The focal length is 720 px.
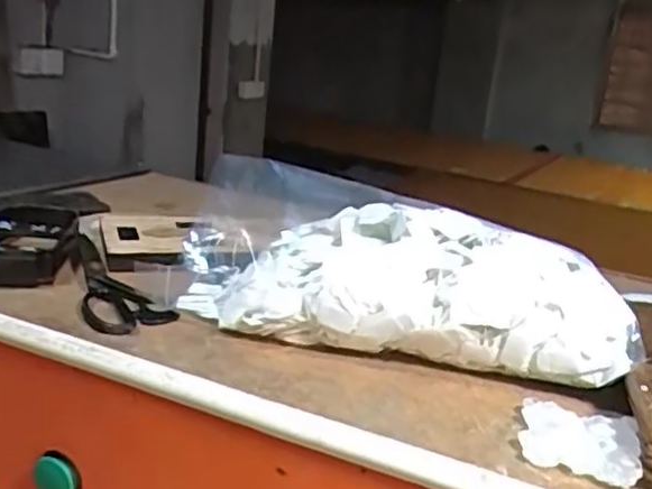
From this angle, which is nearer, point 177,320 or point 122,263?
point 177,320

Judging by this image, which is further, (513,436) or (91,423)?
(91,423)

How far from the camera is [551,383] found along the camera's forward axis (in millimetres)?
557

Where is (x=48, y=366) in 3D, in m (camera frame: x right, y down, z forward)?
(-0.210, 0.092, 0.558)

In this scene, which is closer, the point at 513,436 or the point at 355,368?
the point at 513,436

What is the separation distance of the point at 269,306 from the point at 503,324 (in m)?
0.188

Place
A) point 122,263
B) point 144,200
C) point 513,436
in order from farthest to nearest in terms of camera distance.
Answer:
point 144,200, point 122,263, point 513,436

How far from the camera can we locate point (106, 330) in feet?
1.954

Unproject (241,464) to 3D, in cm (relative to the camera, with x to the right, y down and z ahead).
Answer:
(-5.8, 15.3, 50.4)

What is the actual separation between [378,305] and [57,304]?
0.925 ft

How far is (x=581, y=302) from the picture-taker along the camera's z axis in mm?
559

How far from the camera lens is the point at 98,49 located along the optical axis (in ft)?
8.100

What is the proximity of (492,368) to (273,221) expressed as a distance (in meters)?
0.351

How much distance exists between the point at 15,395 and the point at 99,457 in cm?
8.8

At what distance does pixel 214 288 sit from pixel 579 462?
35.7 centimetres

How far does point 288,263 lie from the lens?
0.607 meters

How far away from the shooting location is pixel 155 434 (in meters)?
0.529

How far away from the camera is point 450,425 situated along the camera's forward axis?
506mm

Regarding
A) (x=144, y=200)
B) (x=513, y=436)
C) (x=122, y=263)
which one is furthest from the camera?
(x=144, y=200)

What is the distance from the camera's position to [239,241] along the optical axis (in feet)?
2.330

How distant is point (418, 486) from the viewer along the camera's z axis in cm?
44.8

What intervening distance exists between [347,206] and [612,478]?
1.052 feet

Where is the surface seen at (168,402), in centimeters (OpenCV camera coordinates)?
(-11.2, 11.2, 52.0)
